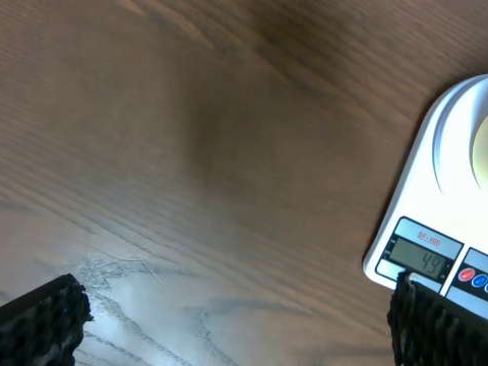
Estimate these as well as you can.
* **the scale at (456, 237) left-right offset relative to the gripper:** right: 0.189 m
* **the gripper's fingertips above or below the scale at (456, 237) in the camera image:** below
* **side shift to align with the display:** right: 0.145 m
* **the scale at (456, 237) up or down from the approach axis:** down
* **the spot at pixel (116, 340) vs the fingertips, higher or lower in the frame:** lower
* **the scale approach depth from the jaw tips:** 0.166 m
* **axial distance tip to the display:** 0.156 m
